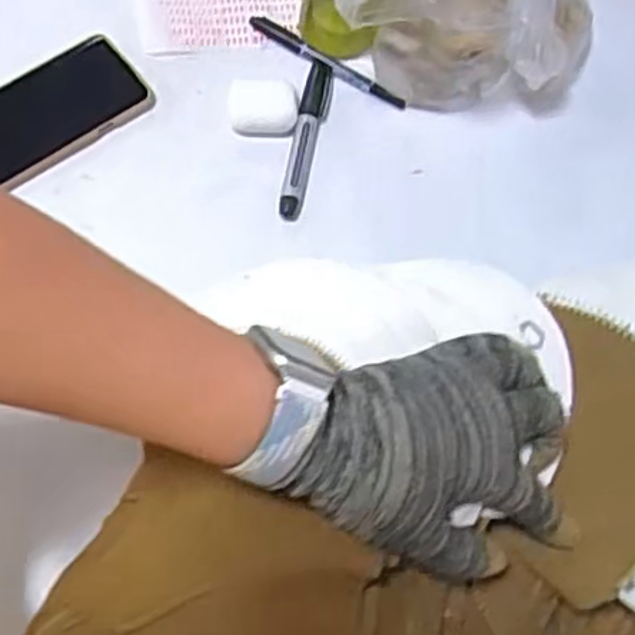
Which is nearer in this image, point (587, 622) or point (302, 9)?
point (587, 622)

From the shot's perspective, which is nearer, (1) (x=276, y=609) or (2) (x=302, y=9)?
(1) (x=276, y=609)

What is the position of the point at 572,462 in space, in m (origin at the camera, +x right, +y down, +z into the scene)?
(0.135, 0.077, 0.466)

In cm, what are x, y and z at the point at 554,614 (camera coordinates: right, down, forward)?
(12.4, 15.7, 46.4)

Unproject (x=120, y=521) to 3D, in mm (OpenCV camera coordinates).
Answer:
(-111, 114, 463)

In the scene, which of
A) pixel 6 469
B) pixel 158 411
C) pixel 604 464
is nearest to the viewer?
pixel 158 411

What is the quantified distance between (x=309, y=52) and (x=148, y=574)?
0.439 m

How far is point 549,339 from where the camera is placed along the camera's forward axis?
49.3 centimetres

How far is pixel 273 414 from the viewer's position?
0.377 m

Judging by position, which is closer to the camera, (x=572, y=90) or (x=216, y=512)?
(x=216, y=512)

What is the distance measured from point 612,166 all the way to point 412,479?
0.387m

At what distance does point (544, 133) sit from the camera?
0.688 metres

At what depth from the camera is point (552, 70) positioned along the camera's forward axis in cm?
64.3

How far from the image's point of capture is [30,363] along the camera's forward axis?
30.5 cm

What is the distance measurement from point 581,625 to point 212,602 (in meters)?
0.205

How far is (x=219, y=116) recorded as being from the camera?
2.112 ft

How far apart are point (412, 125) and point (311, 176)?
97 millimetres

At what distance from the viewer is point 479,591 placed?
1.507ft

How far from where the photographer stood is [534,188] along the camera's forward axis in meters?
0.660

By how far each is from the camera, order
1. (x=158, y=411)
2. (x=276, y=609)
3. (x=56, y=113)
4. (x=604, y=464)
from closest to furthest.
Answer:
(x=158, y=411) < (x=276, y=609) < (x=604, y=464) < (x=56, y=113)

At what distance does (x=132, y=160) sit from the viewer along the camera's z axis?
2.057ft

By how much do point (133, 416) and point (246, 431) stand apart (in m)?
0.054

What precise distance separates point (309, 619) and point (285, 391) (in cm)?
11.7
